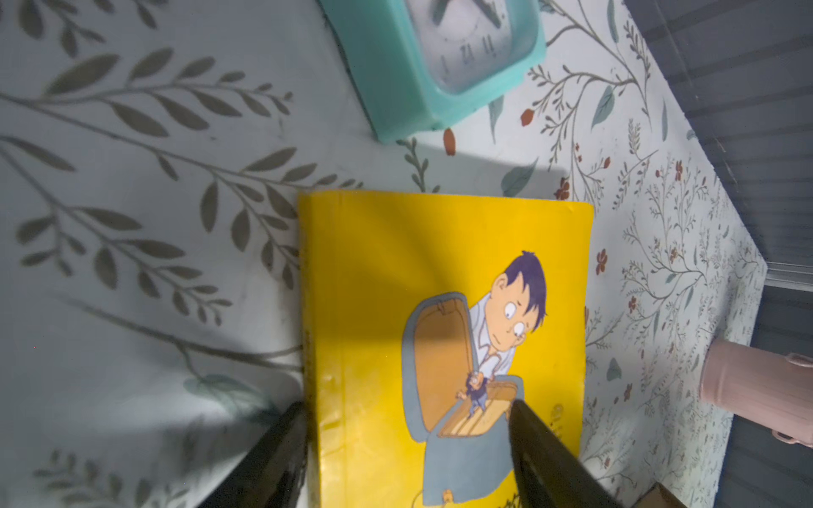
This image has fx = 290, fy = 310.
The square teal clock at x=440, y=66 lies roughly 10.0 centimetres from the fingertips.
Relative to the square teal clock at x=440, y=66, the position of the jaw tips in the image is lower.
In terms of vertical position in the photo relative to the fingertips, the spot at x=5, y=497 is further down.
